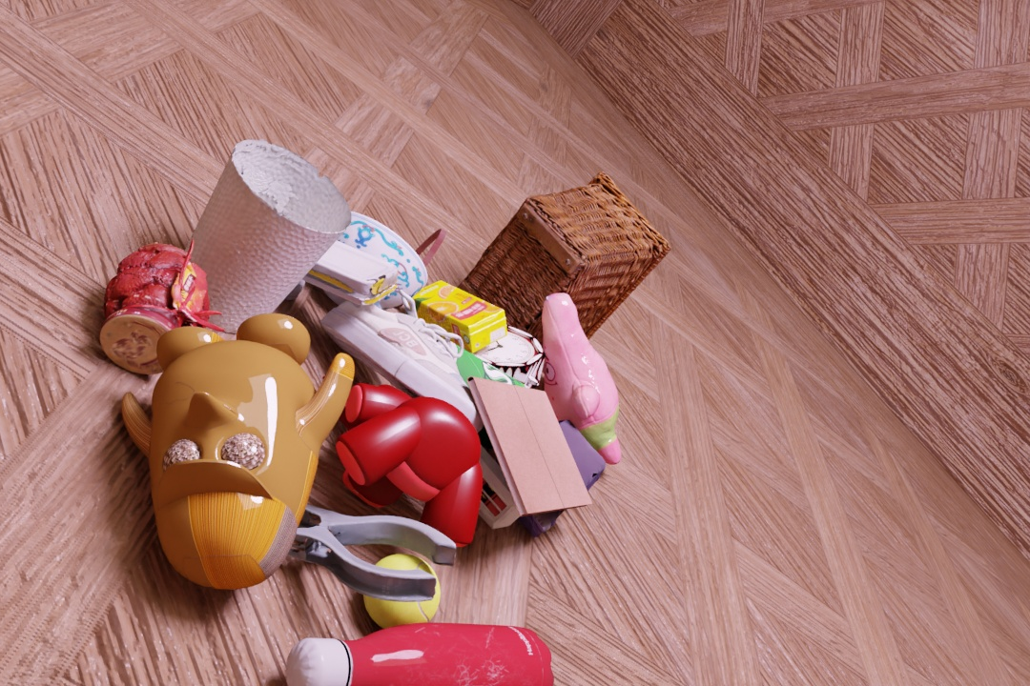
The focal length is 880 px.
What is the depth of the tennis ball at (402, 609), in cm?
74.3
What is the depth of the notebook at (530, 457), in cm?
91.9
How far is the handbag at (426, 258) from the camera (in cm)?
113.4
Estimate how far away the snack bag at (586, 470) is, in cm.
103.4
